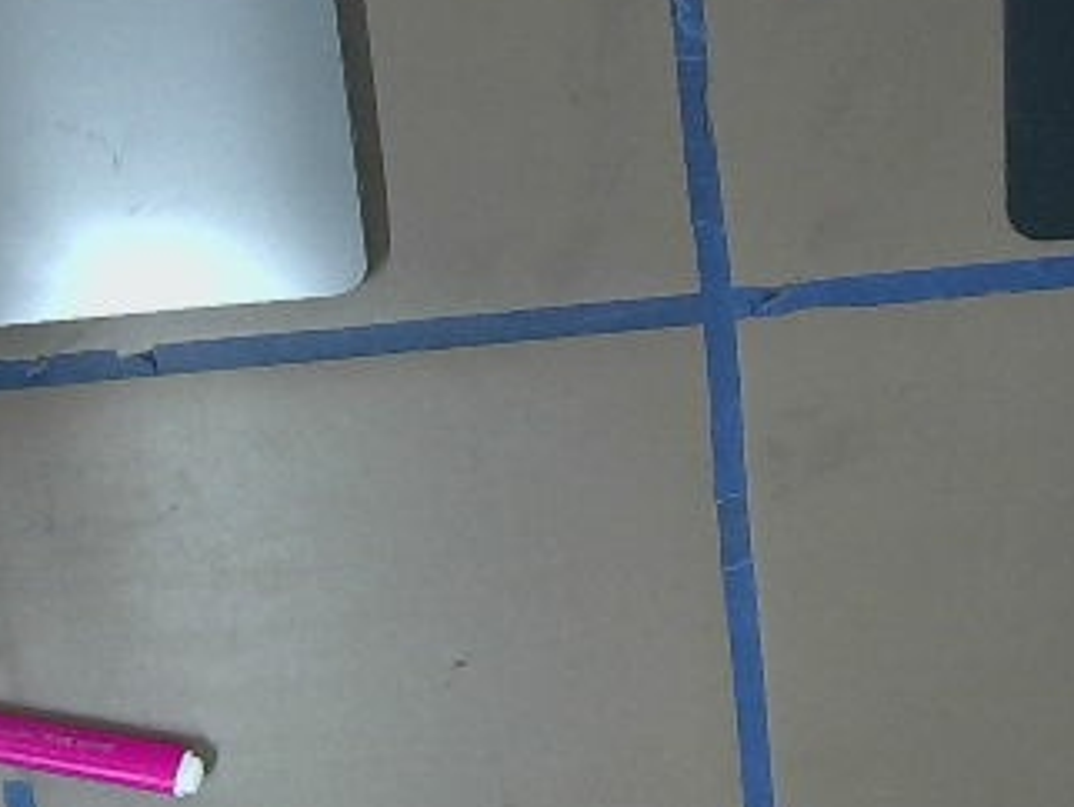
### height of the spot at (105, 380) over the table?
Relative to the table, the height of the spot at (105, 380) is 0.0 inches.

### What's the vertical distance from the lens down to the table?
The lens's height over the table is 18.9 inches.

